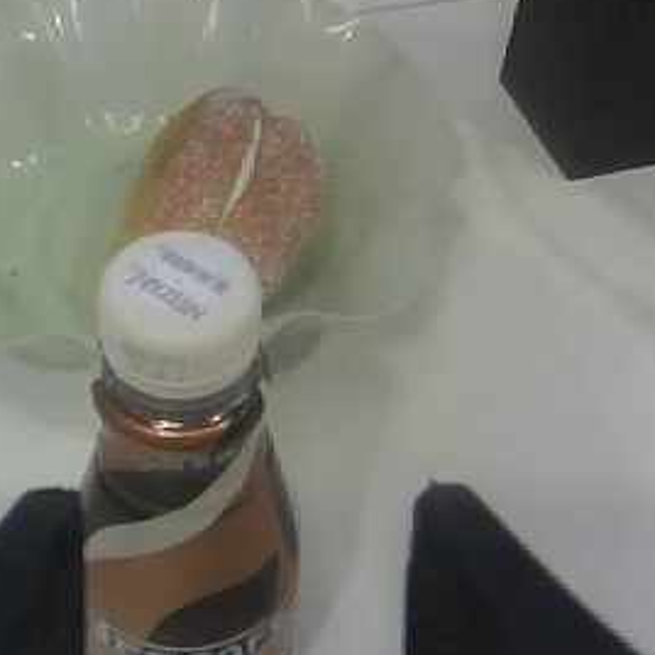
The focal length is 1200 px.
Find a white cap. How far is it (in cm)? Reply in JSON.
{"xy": [177, 294], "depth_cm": 23.0}
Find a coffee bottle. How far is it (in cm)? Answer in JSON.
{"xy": [191, 534], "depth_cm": 26.2}
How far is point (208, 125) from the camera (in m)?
0.41
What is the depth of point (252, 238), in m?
0.40
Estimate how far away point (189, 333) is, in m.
0.23
